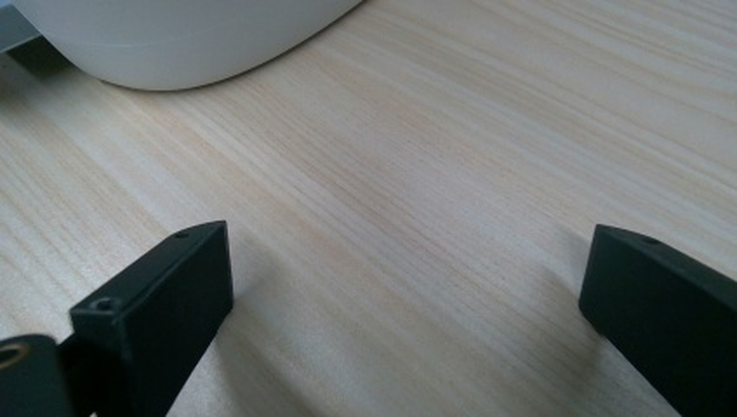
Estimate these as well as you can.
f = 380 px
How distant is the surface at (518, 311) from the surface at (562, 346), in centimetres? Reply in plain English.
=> approx 1.3 cm
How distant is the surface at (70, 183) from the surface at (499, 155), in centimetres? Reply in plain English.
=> approx 13.8 cm
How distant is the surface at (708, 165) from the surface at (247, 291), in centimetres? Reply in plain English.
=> approx 14.9 cm
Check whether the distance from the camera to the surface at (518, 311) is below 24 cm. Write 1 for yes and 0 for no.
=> 1
